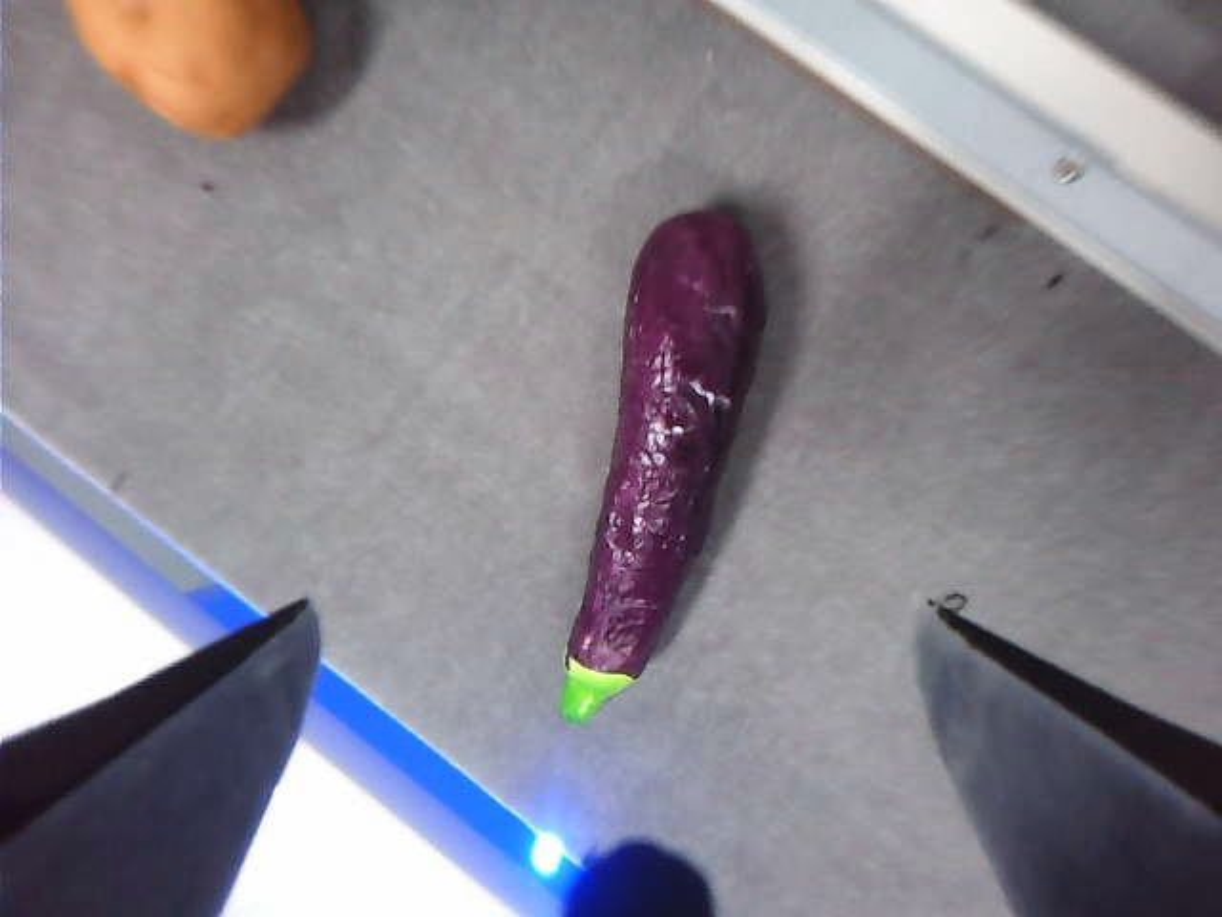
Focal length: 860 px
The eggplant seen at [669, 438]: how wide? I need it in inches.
1.3 in
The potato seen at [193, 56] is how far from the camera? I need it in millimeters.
245 mm
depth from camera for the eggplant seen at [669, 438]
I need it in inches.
10.1 in
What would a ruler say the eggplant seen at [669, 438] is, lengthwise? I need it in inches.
6.1 in
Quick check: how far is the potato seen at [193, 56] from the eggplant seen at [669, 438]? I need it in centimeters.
17.4 cm
